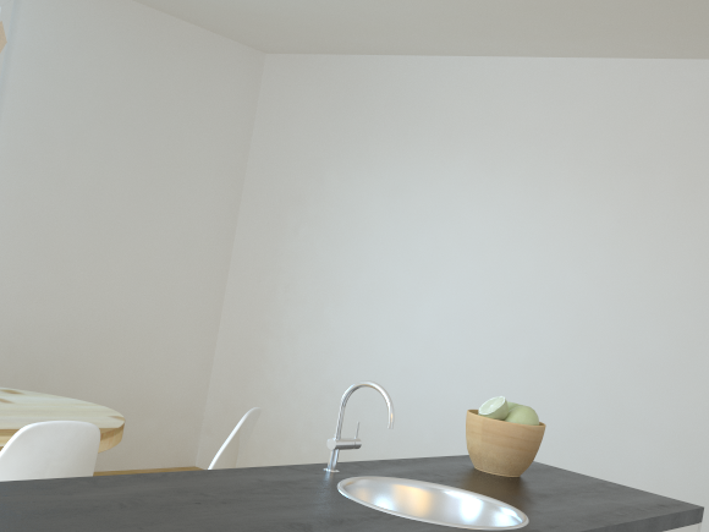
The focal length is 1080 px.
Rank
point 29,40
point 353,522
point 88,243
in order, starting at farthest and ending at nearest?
point 88,243 → point 29,40 → point 353,522

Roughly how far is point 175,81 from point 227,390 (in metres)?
1.96

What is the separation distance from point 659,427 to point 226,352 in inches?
114

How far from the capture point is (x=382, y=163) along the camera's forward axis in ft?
20.8

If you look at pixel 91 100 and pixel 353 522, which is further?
pixel 91 100

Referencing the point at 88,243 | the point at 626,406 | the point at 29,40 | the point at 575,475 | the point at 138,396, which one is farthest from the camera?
the point at 138,396

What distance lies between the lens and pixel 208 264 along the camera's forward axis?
6.84 m

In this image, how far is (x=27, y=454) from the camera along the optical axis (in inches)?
106

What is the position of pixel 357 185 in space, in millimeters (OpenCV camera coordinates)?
(18, -480, 6431)

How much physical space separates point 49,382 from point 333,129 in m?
2.23

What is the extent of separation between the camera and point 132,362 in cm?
645

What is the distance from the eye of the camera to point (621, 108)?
5.46 m

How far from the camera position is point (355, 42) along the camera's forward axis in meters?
6.20

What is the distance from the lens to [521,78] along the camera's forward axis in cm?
583

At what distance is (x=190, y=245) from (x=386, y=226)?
1.28 meters

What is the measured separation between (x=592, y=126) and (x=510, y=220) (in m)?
0.65

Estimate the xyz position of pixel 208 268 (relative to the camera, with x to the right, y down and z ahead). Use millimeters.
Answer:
(-923, 15, 6844)

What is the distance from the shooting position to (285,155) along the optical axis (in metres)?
6.81

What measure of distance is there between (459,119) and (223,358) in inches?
86.5

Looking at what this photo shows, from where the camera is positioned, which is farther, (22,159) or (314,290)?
(314,290)

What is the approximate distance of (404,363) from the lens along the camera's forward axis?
609 centimetres

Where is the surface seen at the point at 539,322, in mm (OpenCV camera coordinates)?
(961, 292, 5606)

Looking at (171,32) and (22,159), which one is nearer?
(22,159)
